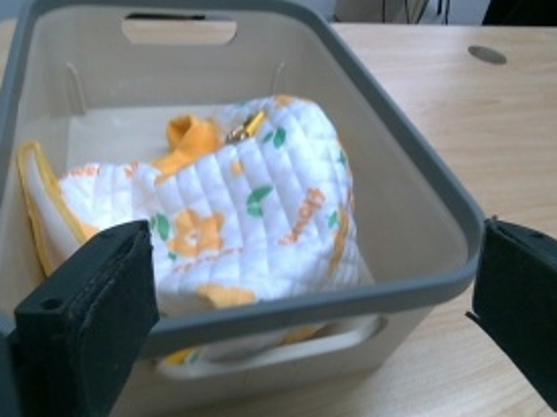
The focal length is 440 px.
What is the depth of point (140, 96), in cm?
34.8
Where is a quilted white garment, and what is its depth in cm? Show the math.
Position in the image: (250, 211)
Opposite edges: (37, 240), (350, 184)
Size in pixels = √((350 − 37)² + (240 − 184)²) = 318 px
Actual size ≈ 13.9 cm
Distance from the camera = focal length × actual size ÷ size in pixels = 440 × 13.9 ÷ 318 = 19.2 cm
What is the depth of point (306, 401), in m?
0.21
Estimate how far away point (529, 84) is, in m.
0.50
